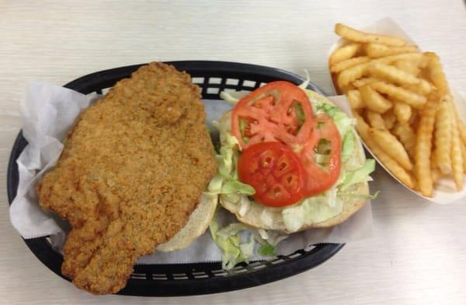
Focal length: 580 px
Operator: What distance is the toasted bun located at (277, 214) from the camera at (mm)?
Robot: About 431mm.
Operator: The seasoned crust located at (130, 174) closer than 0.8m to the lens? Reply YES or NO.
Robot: YES.
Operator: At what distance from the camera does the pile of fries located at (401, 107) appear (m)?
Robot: About 0.456m.
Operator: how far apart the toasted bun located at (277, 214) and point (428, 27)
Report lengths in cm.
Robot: About 26.7cm.
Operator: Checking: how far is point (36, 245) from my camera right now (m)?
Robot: About 0.391m.
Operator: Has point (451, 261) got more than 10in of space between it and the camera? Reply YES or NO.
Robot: YES.
